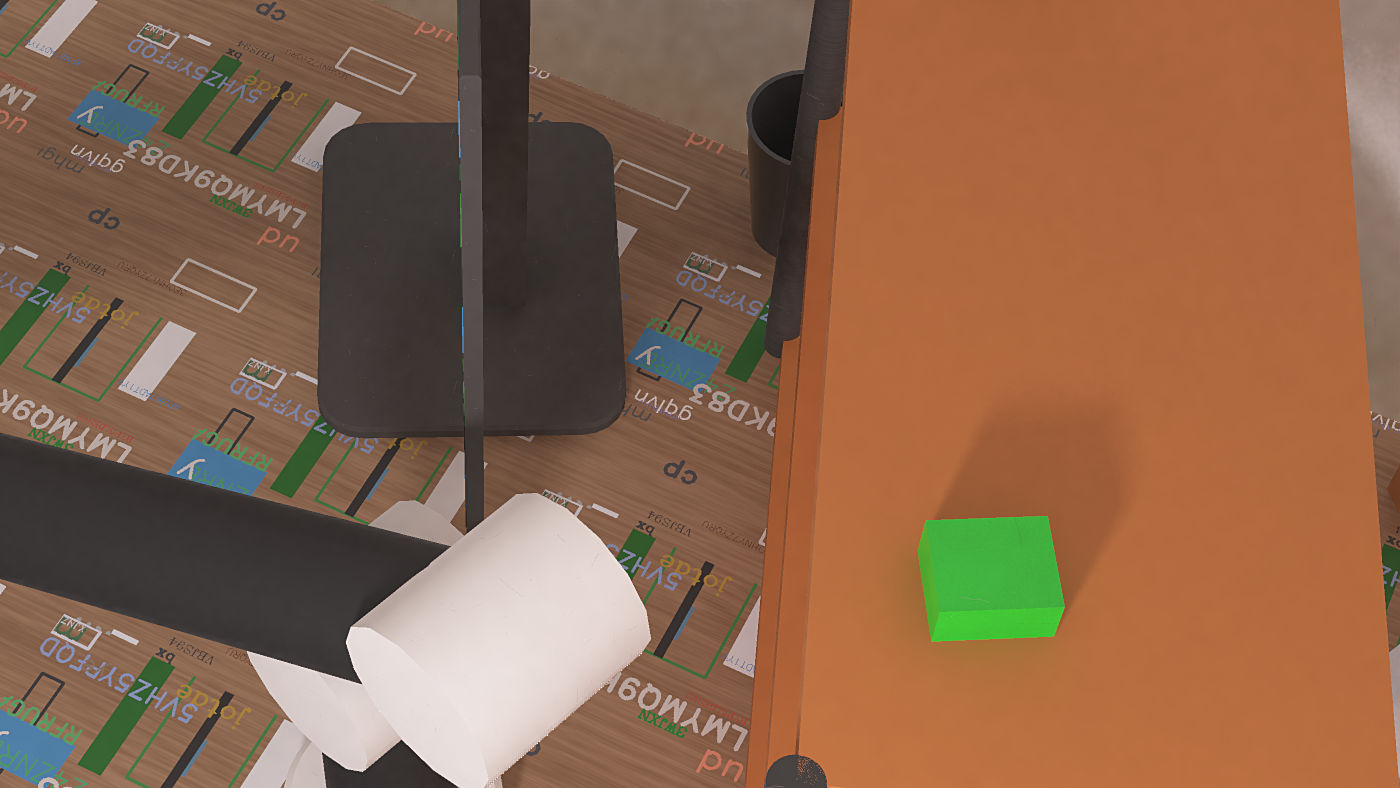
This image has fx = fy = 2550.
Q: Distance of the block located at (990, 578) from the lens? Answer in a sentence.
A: It's roughly 2.9 feet from the lens.
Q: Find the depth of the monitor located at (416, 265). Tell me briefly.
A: 4.8 feet from the camera.
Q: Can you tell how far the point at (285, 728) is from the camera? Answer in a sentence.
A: I'd say 4.2 feet.
